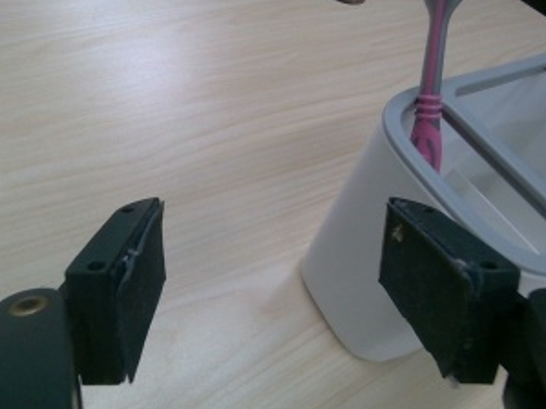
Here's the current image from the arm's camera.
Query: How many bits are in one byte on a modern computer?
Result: Eight bits
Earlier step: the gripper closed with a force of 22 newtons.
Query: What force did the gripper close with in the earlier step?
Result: 22 newtons
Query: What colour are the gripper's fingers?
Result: Black or very dark
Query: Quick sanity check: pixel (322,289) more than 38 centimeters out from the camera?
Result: No
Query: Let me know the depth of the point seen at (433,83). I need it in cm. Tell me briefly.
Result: Roughly 14 centimeters.
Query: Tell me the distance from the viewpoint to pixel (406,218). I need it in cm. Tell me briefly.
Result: 9 centimeters or so.
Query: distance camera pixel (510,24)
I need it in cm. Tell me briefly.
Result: I'd estimate 47 centimeters.
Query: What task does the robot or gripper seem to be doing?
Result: It seems to be putting a slim object into a container or taking it out, though a single photo can't show which.
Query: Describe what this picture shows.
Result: Two dark gripper fingers are over a pale wood-grain surface, beside a light grey container with a pink and grey object, possibly a toothbrush, standing in it.
